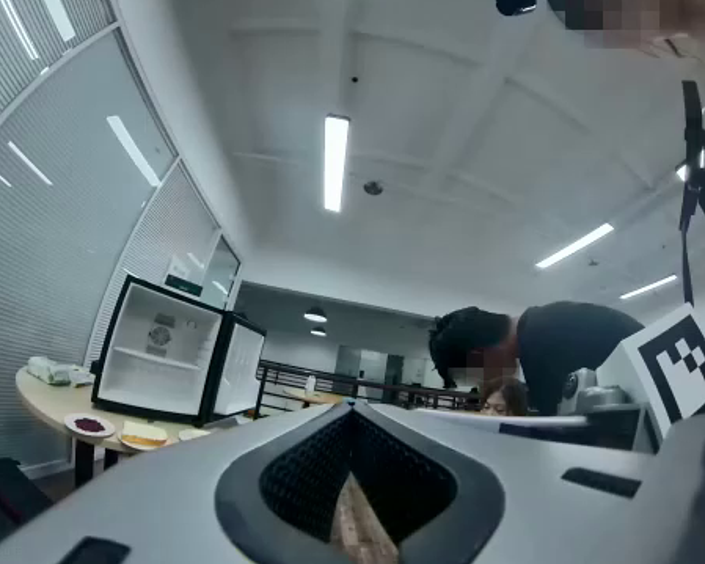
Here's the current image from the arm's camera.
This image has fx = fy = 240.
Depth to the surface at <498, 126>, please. About 227.3 cm.
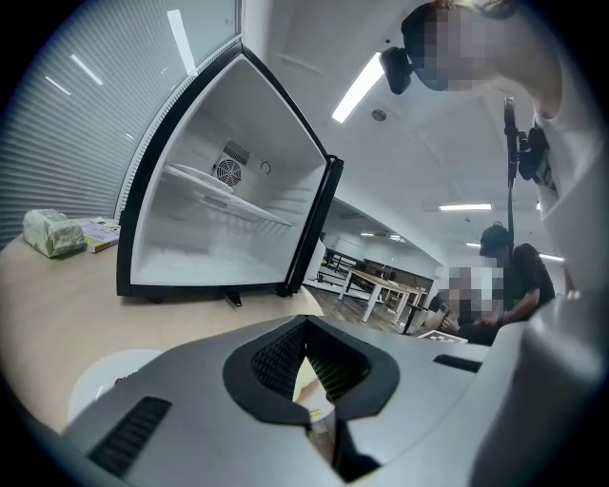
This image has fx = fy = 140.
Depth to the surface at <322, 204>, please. About 44.0 cm.
